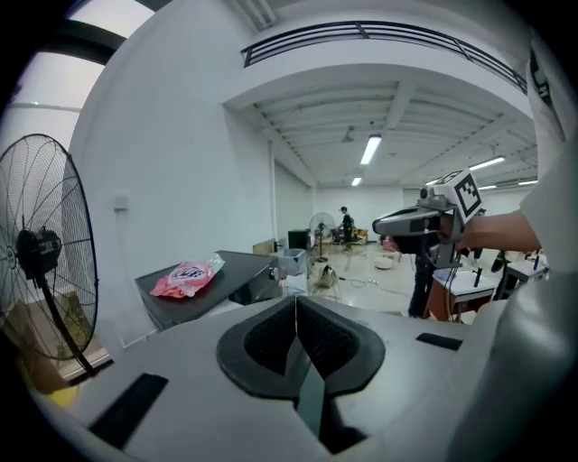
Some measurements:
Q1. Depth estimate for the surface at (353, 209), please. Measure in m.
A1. 5.408 meters

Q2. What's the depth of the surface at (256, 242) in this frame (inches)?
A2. 74.9 inches

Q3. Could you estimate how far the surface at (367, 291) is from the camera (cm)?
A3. 216.7 centimeters

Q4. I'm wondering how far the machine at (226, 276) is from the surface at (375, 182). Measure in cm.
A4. 625.2 centimeters

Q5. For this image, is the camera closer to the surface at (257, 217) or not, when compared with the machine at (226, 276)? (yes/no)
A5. no

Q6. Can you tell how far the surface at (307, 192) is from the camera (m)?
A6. 5.273 meters

